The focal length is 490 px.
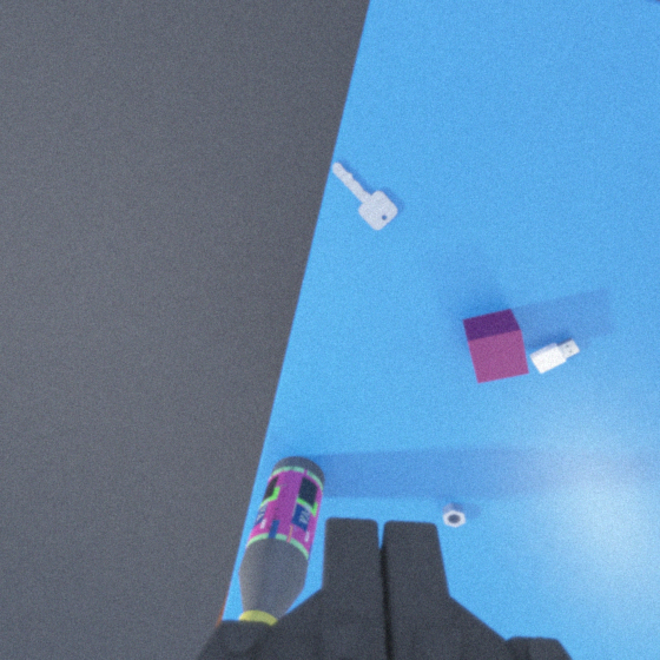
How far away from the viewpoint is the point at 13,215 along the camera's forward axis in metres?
1.06

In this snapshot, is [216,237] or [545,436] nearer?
[545,436]

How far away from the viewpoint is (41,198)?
1.03 m

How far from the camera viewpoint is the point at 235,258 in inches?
40.81

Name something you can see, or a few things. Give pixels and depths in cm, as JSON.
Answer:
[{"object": "bottle", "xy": [281, 540], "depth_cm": 38.3}, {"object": "key", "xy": [370, 202], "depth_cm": 35.0}, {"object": "USB stick", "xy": [554, 354], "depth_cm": 37.9}, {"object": "block", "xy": [495, 345], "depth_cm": 35.0}, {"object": "nut", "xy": [450, 517], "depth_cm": 47.4}]

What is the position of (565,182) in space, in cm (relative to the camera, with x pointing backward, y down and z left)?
(-33.0, -10.0, -15.9)

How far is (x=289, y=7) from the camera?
32.32 inches

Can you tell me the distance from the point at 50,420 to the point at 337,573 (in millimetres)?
1462

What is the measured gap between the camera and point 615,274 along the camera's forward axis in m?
0.35

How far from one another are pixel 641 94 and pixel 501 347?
0.18m

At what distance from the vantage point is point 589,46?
0.968 feet

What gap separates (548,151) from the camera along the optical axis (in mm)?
323

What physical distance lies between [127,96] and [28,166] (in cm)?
27.6

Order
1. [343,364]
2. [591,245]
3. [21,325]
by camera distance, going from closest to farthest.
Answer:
[591,245]
[343,364]
[21,325]

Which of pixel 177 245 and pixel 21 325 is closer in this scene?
pixel 177 245

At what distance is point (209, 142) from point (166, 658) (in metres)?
1.79

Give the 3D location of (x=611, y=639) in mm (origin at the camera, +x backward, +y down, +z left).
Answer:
(-527, 333, -303)

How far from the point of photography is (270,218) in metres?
0.99
